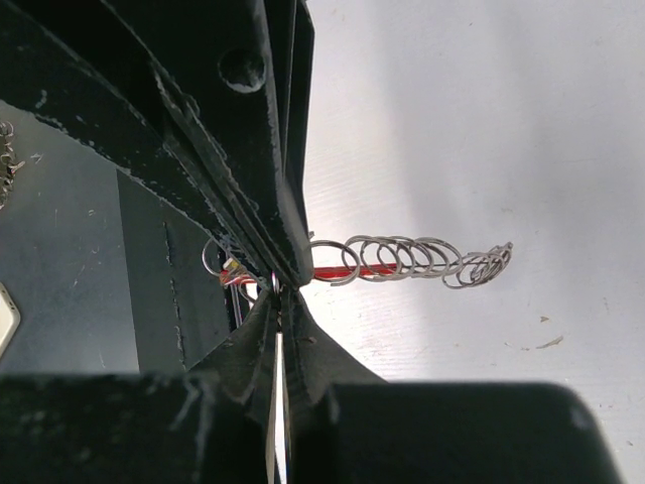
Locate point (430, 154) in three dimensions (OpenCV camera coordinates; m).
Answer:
(0.081, -0.066, 0.338)

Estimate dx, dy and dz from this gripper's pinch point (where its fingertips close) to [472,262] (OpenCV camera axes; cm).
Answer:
(12.1, -0.4, 17.4)

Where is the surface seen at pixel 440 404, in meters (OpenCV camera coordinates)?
(0.009, 0.012, 0.033)

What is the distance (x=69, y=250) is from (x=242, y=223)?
0.507 m

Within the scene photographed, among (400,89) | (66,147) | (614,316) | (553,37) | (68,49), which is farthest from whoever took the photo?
(66,147)

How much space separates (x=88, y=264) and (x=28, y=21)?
50.9cm

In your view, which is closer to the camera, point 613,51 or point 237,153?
point 237,153

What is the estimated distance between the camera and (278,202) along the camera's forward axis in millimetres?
104

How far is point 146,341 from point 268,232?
0.400 meters

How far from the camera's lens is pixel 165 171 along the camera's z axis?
0.091m

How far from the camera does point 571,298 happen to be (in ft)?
0.971

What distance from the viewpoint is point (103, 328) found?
48.4 centimetres

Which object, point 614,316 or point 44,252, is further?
point 44,252

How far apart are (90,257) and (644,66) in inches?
21.22

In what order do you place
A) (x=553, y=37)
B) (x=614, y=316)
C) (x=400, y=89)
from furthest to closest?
(x=400, y=89) → (x=553, y=37) → (x=614, y=316)

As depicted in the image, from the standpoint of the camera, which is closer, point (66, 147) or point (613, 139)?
point (613, 139)

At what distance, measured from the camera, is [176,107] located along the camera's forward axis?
8.0 centimetres

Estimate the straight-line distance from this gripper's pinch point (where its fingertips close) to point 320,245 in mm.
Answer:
214

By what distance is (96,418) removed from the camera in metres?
0.030

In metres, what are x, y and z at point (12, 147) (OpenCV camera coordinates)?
(-0.442, -0.135, 0.579)

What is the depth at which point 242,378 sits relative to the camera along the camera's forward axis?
0.239 feet

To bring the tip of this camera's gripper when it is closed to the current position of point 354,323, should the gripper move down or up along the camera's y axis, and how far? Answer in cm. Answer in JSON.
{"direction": "down", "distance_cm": 4.7}

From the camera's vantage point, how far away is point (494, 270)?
0.316 m

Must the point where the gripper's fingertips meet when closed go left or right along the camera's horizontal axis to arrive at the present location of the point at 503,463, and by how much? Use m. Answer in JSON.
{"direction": "right", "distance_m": 0.027}

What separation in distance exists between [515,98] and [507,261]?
0.374ft

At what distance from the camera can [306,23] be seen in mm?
123

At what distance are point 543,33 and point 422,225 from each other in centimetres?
15.2
